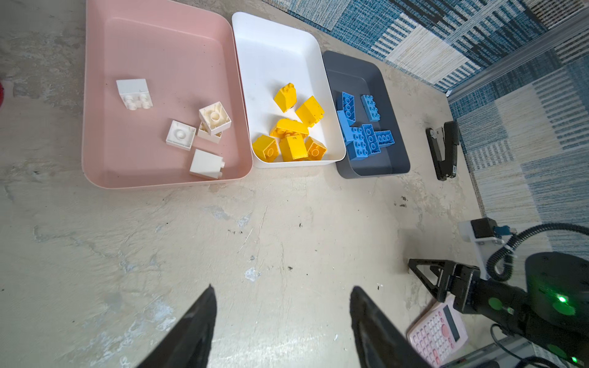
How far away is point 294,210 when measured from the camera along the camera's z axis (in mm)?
350

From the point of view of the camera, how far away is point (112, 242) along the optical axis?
236mm

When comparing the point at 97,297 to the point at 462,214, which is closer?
the point at 97,297

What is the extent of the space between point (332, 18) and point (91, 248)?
65.1 centimetres

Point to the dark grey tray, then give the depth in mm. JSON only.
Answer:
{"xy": [356, 73], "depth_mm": 524}

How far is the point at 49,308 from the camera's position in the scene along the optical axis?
0.202m

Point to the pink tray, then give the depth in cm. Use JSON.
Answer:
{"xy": [159, 47], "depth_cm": 32.4}

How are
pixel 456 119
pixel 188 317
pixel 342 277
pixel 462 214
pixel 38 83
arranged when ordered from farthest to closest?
pixel 456 119
pixel 462 214
pixel 342 277
pixel 38 83
pixel 188 317

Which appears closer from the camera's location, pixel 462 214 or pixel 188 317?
pixel 188 317

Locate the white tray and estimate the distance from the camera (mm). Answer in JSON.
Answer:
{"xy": [274, 47], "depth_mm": 432}

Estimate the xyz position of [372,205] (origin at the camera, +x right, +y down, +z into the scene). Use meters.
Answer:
(0.190, 0.055, 0.433)

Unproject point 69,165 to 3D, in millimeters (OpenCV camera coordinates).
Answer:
(-247, -13, 238)

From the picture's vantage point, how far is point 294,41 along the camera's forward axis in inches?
17.19

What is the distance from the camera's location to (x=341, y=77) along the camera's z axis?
0.506 metres

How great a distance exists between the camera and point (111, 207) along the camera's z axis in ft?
0.802

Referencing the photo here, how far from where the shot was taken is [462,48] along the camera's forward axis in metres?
0.624

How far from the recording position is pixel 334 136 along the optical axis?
40.5 centimetres

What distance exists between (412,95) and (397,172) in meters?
0.320

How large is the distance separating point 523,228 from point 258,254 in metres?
0.789

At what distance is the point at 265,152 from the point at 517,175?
78.7 centimetres
